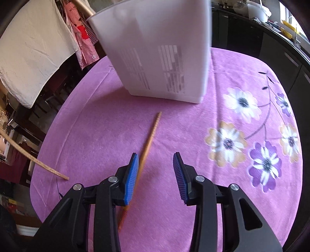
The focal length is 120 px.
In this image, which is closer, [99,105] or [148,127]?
[148,127]

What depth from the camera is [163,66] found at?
13.1cm

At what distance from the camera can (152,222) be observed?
108 millimetres

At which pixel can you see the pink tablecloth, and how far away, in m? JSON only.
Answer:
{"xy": [96, 136], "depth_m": 0.187}

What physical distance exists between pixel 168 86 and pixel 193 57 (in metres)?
0.06

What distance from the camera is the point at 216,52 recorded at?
247 millimetres

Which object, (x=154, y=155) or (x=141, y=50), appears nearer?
(x=141, y=50)

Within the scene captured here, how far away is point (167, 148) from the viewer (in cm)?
15.0

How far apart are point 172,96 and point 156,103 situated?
0.03 m

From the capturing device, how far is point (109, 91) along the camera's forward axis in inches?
9.47

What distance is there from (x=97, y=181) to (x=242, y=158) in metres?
0.20

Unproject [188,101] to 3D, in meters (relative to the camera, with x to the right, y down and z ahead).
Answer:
(0.053, -0.041, 0.174)

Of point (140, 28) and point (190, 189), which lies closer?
point (190, 189)

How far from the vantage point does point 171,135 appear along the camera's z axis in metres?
0.16

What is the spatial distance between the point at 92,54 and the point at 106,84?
981 millimetres

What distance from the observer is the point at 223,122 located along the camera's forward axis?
149 millimetres

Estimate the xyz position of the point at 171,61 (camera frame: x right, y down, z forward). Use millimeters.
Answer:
(19, -76, 121)

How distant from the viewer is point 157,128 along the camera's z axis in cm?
16.8
